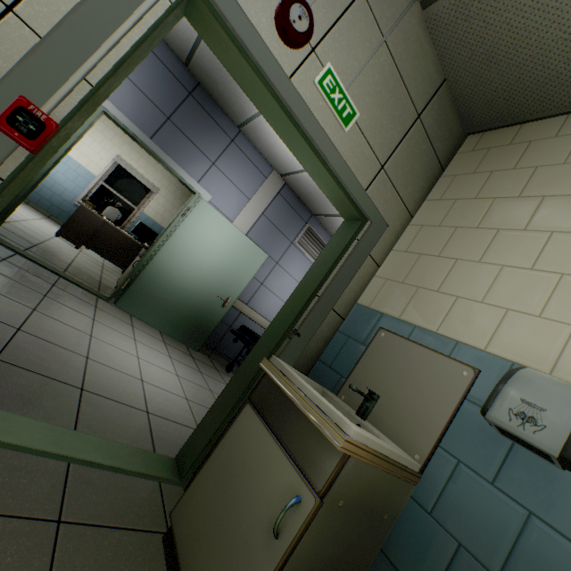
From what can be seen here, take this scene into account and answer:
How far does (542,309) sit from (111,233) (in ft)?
23.9

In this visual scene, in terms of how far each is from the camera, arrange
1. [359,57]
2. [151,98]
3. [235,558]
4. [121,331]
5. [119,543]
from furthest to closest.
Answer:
1. [151,98]
2. [121,331]
3. [359,57]
4. [119,543]
5. [235,558]

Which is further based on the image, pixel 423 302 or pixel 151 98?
pixel 151 98

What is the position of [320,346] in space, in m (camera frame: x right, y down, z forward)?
(0.25, 0.44, 2.05)

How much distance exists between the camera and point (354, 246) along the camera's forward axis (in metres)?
1.99

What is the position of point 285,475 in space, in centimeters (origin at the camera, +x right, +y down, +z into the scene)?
(0, 71, 107)

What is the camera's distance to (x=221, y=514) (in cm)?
116

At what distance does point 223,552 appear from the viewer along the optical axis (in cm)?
106

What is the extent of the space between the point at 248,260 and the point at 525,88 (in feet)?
12.5

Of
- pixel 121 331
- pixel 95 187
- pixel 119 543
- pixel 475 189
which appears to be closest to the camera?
pixel 119 543

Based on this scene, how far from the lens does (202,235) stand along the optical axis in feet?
14.6

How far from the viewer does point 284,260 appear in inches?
215

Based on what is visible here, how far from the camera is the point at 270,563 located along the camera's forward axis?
0.93 metres

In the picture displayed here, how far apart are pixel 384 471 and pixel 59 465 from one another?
1.46m

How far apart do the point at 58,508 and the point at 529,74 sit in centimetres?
337

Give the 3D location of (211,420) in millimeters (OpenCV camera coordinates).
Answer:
(-484, 878, 1855)

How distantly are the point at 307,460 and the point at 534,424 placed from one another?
785 mm

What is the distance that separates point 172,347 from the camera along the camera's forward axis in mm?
4188

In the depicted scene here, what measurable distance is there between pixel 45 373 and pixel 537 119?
3723mm

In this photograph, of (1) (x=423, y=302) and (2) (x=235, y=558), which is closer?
(2) (x=235, y=558)

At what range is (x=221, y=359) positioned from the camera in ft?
17.2

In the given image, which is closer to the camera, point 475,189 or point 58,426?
point 58,426

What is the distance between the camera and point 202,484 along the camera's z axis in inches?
51.7
